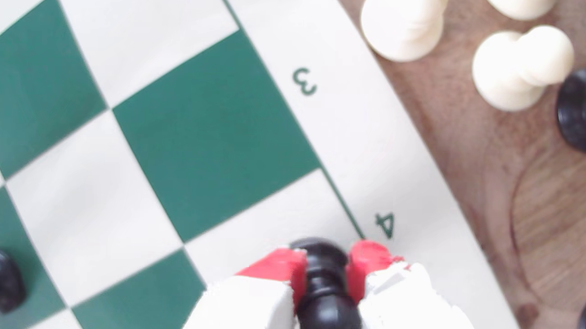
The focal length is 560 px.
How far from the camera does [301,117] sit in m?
0.125

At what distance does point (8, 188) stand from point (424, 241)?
4.16 inches

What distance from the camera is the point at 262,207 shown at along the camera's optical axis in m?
0.125

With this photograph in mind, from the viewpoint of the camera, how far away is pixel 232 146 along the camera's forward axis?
0.412ft

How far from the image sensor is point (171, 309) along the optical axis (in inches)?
4.99

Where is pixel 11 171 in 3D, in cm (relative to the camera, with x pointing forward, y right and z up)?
(12.9, -7.4, -0.3)

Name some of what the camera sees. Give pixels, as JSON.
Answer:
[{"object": "black pawn", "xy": [325, 294]}]

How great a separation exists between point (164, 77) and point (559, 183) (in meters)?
0.098

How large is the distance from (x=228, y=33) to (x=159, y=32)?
1.7 cm

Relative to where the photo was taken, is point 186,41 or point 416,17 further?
point 186,41

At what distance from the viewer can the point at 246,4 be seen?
0.125m

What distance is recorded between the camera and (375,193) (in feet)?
0.405

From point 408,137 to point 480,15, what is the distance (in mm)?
36

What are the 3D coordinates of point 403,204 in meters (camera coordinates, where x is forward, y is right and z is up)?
(0.123, 0.025, -0.009)

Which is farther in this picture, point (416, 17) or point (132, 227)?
point (132, 227)

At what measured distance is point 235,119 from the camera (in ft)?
0.411

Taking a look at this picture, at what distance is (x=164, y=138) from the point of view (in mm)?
126
